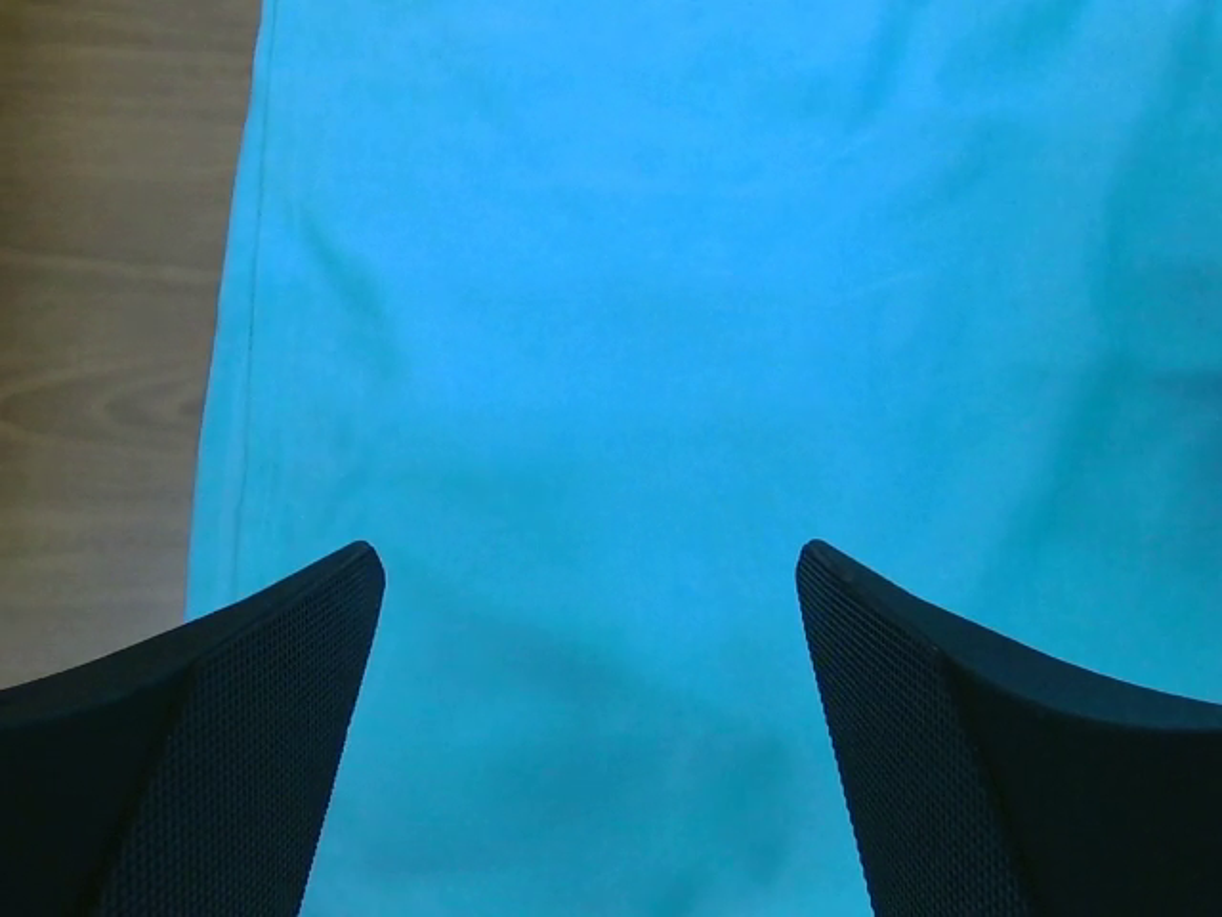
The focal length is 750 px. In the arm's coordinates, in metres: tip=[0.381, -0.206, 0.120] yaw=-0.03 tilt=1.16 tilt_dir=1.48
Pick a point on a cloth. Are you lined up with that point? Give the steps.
Cloth: at (621, 300)
Going straight down, the gripper lands at: (552, 611)
Gap right in the image ~ 0.023 m
Gap up in the image ~ 0.114 m
Image right, in the arm's axes = (cos(yaw), sin(yaw)) = (cos(-0.03), sin(-0.03)) = (1.000, -0.030)
Image up, in the arm's axes = (-sin(yaw), cos(yaw)) = (0.030, 1.000)
Move = gap right * image right + gap up * image up = 0.023 * (1.000, -0.030) + 0.114 * (0.030, 1.000) = (0.026, 0.113) m
Target = tip + move = (0.381, -0.206) + (0.026, 0.113) = (0.407, -0.093) m
Distance to move = sqrt(0.026**2 + 0.113**2) = 0.116 m
Lined up (within 0.02 m)? 0.116 >= 0.02, so no
